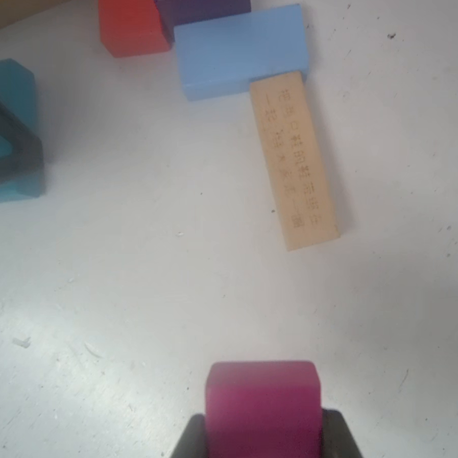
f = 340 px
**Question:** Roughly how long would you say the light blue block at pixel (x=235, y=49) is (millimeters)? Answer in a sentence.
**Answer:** It's about 58 mm long.

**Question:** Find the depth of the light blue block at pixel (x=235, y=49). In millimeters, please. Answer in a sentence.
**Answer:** It's about 155 mm away.

